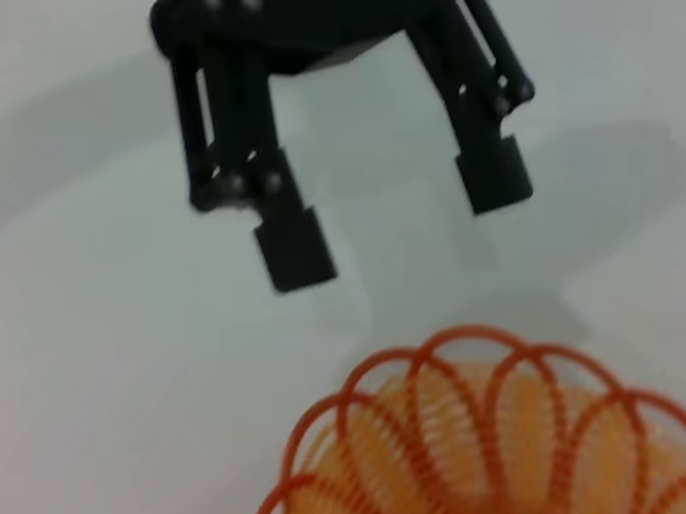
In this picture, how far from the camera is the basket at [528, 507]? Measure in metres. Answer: 0.311 metres
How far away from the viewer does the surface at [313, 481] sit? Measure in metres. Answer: 0.297 metres
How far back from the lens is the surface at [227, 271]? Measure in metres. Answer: 0.423 metres
